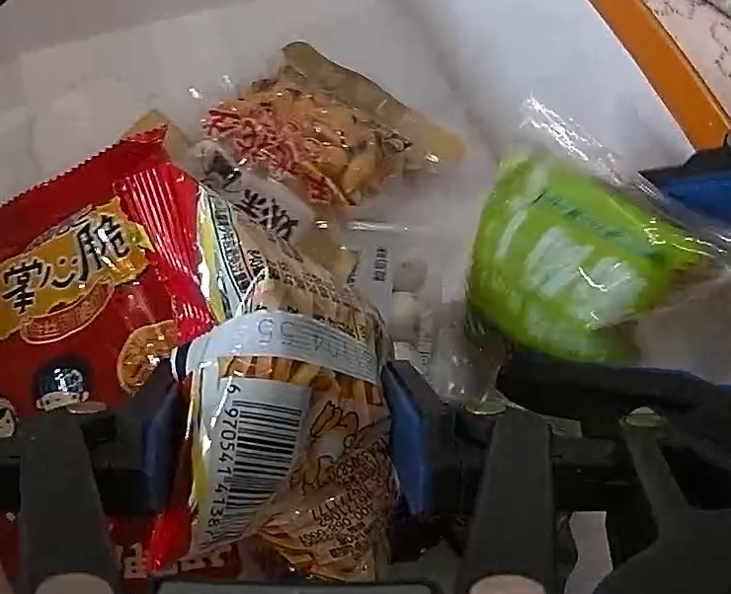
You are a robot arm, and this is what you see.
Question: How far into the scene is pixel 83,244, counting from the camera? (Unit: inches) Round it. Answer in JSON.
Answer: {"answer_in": 8}

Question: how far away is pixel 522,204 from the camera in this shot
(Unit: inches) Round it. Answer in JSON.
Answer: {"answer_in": 6}

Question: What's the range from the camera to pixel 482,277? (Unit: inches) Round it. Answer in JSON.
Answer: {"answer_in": 6}

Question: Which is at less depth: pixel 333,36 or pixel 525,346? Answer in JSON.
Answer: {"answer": "pixel 525,346"}

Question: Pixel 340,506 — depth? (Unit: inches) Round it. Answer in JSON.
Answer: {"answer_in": 6}

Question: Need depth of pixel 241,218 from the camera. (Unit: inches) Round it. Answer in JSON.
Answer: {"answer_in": 6}

